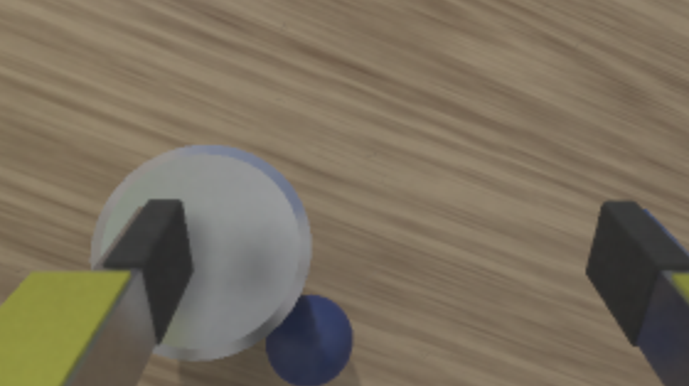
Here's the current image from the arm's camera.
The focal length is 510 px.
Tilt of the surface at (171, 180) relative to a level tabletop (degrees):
0
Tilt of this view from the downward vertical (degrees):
12
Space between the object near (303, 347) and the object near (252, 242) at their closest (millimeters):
5
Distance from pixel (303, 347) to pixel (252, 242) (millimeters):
94
